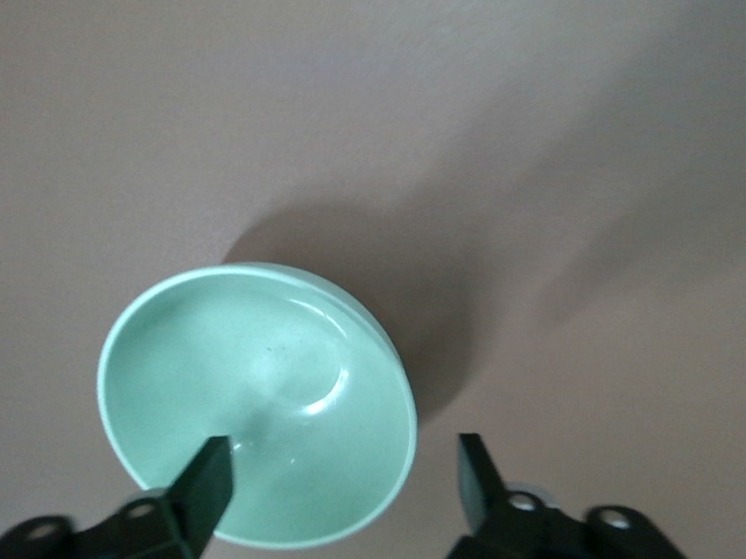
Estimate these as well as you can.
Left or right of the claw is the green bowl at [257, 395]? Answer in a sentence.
With respect to the fingers, the green bowl at [257, 395] is located on the left.
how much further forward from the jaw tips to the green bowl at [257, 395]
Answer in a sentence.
The along-axis distance from the fingertips to the green bowl at [257, 395] works out to 6.0 cm.
